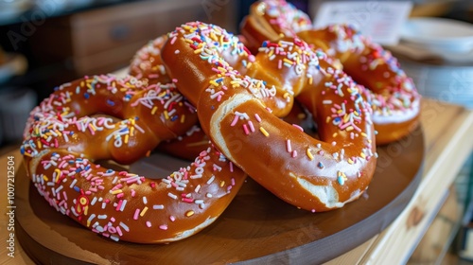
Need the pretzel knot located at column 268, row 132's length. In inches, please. roughly 5.8 inches
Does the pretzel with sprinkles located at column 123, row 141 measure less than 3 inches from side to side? no
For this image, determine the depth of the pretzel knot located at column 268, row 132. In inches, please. roughly 17.1 inches
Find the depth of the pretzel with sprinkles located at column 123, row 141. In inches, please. roughly 19.1 inches
